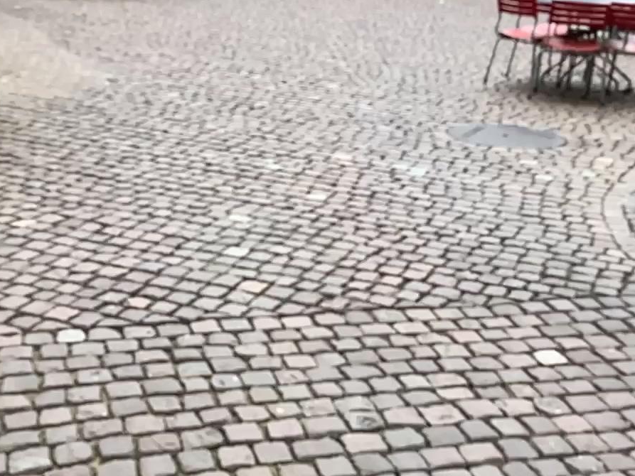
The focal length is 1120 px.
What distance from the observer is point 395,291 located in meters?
4.10

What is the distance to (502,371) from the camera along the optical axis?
3.44 m

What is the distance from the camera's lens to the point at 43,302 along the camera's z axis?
3866 mm

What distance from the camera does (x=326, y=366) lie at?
135 inches

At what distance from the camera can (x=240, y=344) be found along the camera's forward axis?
3.56 m

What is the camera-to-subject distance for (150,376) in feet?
10.9
